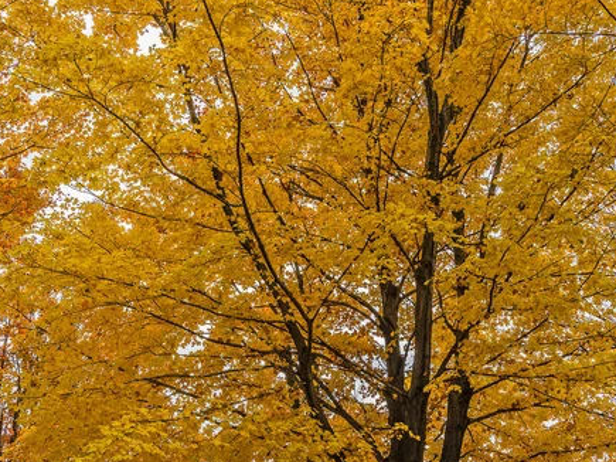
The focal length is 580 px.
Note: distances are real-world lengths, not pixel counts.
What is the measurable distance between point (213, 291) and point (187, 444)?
132cm

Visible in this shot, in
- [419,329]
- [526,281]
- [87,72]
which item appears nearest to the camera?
[87,72]

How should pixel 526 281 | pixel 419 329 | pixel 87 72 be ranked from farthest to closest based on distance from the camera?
pixel 419 329 > pixel 526 281 > pixel 87 72

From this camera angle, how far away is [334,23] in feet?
18.7

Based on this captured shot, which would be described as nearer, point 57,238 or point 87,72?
point 87,72

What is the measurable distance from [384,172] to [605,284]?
7.44 ft

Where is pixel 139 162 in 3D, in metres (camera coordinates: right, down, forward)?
(-1.29, -0.52, 4.43)

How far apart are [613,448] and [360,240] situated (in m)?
2.70

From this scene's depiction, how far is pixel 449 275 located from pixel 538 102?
81.9 inches

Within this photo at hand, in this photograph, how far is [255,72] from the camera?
526 centimetres

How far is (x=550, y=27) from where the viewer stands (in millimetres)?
4845

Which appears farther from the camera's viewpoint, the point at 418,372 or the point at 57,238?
the point at 418,372

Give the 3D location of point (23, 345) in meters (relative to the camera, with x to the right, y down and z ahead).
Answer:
(-3.06, 1.23, 6.19)

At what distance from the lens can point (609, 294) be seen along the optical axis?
187 inches

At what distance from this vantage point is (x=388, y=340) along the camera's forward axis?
20.9ft

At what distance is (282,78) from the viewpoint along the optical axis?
5377 mm

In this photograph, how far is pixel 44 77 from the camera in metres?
3.84

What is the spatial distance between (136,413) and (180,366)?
1061mm

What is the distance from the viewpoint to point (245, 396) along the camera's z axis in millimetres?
6073

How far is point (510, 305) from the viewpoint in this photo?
4.87 metres

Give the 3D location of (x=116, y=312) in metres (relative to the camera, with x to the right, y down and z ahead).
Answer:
(-1.74, 0.74, 5.25)

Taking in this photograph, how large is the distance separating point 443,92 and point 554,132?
1.06m
